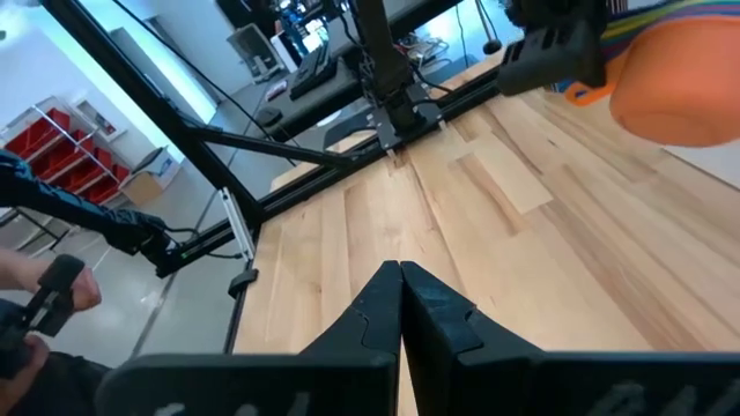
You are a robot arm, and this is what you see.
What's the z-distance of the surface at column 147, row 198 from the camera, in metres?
Approximately 4.355m

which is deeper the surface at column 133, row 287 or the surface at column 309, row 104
The surface at column 133, row 287

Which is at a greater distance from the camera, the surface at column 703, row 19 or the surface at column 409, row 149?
The surface at column 409, row 149

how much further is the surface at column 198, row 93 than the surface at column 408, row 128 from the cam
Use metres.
Approximately 4.222m

